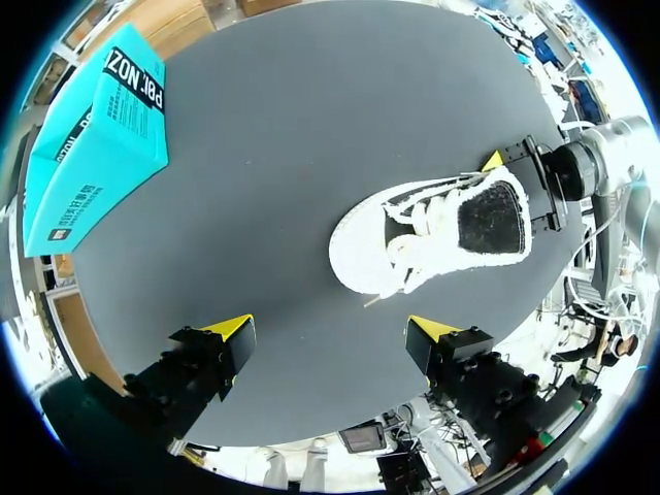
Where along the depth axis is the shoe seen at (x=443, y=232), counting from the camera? 15.1 centimeters
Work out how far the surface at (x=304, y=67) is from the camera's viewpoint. 21.9 centimeters
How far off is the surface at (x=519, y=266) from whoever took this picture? 25.8 centimeters
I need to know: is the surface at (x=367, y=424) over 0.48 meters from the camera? Yes
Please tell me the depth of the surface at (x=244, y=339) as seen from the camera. 9.3 centimeters
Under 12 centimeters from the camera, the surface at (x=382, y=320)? No
